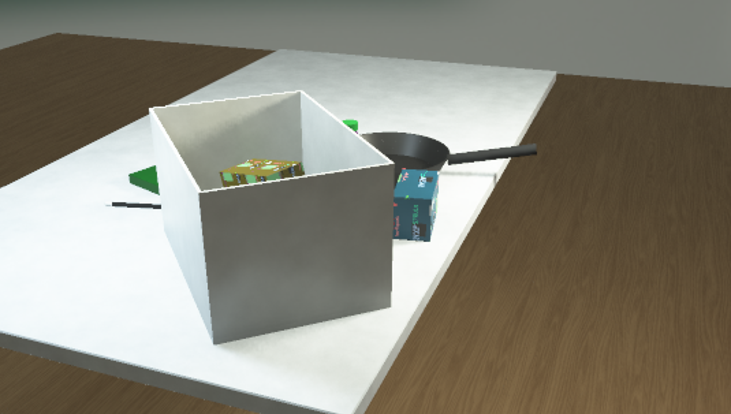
The camera is separated from the box seen at column 416, row 205 by 1.30 metres.
The camera is separated from the spot at column 390, row 252 by 1.09 metres.
The camera is separated from the spot at column 518, row 148 by 1.54 metres.
The camera is separated from the spot at column 181, row 290 by 1.17 metres.
The camera is separated from the spot at column 161, row 399 by 2.25 metres.
The camera is separated from the spot at column 211, row 230 by 0.97 metres.
